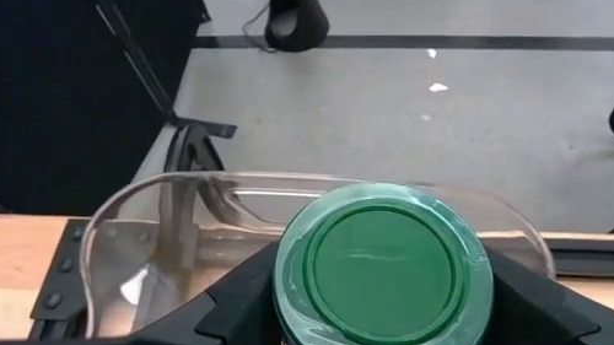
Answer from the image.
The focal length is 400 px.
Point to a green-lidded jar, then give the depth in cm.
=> [381, 290], 7.4 cm
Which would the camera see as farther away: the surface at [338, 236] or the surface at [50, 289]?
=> The surface at [50, 289].
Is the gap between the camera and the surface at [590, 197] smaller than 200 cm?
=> Yes.
